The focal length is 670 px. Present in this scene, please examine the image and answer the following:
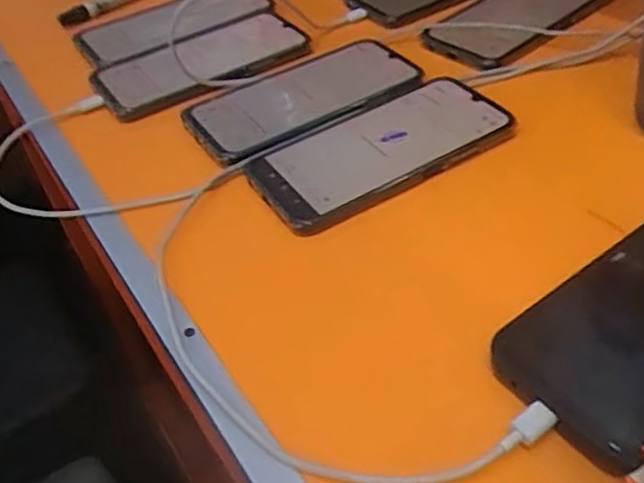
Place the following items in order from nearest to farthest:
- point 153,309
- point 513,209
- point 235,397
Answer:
point 235,397 → point 153,309 → point 513,209

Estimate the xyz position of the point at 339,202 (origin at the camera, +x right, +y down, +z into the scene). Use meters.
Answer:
(0.010, -0.023, 0.391)

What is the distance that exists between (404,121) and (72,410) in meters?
0.515

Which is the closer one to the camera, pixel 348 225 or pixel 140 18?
pixel 348 225

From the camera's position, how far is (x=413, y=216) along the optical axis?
1.356 feet

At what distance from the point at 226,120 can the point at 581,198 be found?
251mm

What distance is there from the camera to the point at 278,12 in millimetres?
574

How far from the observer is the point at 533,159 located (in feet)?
1.483

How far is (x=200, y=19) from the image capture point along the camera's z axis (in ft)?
1.845

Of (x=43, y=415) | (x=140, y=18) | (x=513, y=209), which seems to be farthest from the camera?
(x=43, y=415)

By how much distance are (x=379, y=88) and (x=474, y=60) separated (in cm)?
8.7

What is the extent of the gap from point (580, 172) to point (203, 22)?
32.9 cm

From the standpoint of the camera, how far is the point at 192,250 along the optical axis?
0.432m

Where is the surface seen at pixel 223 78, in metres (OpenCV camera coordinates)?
(-0.074, -0.123, 0.505)

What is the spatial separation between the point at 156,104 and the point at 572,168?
30.2cm

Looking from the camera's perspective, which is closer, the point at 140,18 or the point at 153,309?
the point at 153,309

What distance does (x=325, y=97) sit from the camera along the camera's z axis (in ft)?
1.555

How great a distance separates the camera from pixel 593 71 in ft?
1.601

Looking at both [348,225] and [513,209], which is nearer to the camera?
[348,225]

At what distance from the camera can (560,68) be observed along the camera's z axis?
491 millimetres

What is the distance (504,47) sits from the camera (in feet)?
1.677

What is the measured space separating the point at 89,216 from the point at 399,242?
0.190 metres

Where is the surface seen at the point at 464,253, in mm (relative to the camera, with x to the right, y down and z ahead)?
(92, 8, 427)
